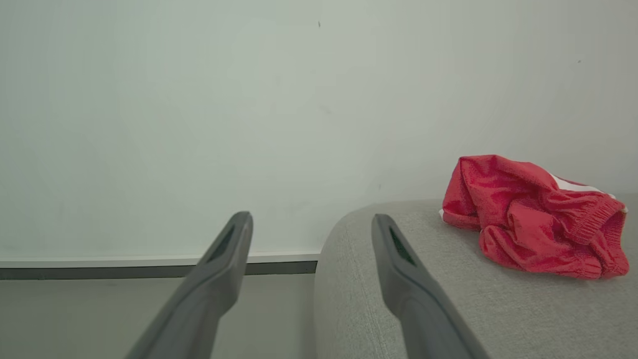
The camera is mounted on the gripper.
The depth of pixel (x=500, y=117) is 67.9 cm.
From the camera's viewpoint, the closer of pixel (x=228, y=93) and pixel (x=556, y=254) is pixel (x=556, y=254).
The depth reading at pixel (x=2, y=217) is 68.7 cm.
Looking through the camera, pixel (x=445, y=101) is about 65.8 cm away.
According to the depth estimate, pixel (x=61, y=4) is 53.6 cm from the camera.
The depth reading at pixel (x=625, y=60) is 63.9 cm.
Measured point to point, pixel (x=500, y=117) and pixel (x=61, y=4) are 88.9 cm apart.
